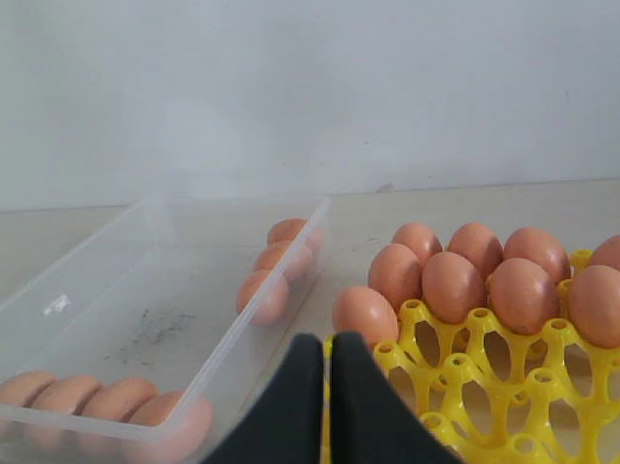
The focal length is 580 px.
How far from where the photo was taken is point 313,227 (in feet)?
1.746

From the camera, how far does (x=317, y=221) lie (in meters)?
0.541

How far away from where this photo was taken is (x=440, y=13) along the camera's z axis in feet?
1.965

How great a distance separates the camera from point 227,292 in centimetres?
57.7

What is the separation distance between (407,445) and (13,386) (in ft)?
1.427

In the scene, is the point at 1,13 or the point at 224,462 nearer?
the point at 224,462

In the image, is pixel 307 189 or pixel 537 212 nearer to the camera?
pixel 537 212

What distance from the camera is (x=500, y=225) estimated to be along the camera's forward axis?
58.4cm

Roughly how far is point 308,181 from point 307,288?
24.2cm

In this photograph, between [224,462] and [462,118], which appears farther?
[462,118]

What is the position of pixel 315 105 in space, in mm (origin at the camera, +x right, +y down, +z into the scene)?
(7, -151, 697)

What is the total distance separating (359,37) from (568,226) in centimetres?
29.7

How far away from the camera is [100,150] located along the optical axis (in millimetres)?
843

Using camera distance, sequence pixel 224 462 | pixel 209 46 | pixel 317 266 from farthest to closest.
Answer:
pixel 209 46 → pixel 317 266 → pixel 224 462

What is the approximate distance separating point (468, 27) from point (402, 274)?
311 millimetres

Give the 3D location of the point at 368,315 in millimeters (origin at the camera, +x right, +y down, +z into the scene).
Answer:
(39, 55, 387)

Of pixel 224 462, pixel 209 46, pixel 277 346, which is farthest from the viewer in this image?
pixel 209 46

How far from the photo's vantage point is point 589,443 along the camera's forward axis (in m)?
0.307

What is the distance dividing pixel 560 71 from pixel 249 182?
0.402 metres

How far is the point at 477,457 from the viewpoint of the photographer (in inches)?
11.85

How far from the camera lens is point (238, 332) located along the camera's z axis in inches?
15.51

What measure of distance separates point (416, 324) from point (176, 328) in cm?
23.4

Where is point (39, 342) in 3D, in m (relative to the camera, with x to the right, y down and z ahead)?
(-0.245, 0.101, 0.548)
